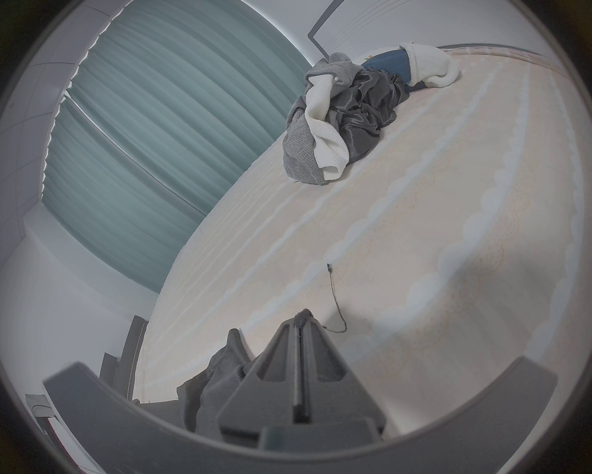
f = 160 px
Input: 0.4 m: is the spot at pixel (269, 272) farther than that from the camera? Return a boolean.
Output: false
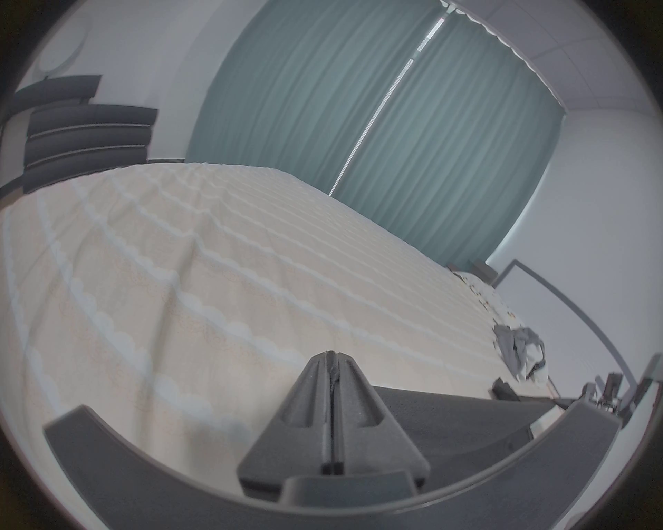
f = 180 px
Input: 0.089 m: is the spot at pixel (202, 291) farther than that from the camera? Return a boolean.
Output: true
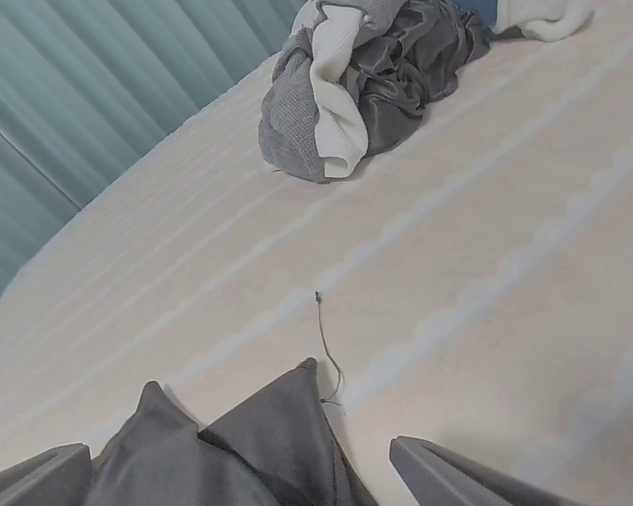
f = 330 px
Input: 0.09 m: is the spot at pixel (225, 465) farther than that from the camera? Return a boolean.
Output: true
